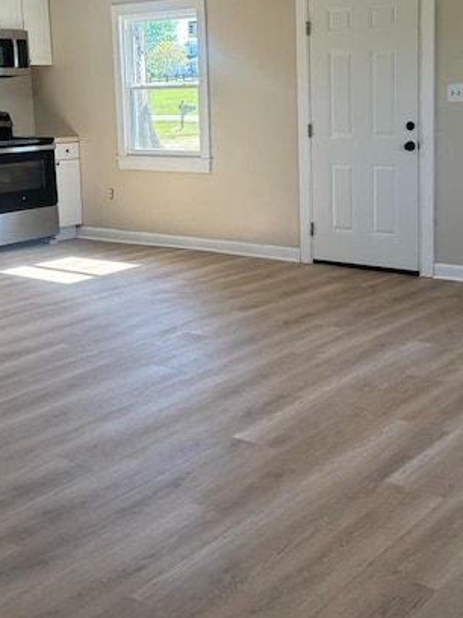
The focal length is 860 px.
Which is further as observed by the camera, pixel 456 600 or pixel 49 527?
pixel 49 527

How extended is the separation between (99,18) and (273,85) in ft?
6.60

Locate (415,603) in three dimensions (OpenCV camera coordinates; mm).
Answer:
(489, 773, 2375)

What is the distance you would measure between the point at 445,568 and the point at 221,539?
67 cm

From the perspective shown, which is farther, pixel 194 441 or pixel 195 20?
pixel 195 20

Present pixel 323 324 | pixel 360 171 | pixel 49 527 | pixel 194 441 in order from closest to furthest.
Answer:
pixel 49 527 → pixel 194 441 → pixel 323 324 → pixel 360 171

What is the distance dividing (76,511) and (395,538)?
1038 mm

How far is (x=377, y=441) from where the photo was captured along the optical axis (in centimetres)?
337

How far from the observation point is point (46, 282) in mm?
6358

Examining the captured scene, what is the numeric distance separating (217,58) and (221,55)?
0.05 m

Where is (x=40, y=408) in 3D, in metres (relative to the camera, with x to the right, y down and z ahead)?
(-0.84, 0.42, 3.87)

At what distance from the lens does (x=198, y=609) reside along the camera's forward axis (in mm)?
2392

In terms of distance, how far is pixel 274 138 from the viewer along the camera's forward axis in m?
6.60

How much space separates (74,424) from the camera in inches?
144

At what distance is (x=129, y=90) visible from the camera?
296 inches

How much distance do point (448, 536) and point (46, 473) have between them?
1438 mm

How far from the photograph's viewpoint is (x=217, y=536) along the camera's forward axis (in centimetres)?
274

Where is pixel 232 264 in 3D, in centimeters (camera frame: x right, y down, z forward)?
(1, -36, 672)

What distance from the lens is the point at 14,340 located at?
4.93 metres

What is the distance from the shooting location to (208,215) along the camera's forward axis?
723 cm

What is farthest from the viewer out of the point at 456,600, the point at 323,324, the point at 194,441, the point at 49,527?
the point at 323,324

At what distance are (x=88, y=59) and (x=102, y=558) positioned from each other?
594cm

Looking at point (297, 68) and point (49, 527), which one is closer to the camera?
point (49, 527)
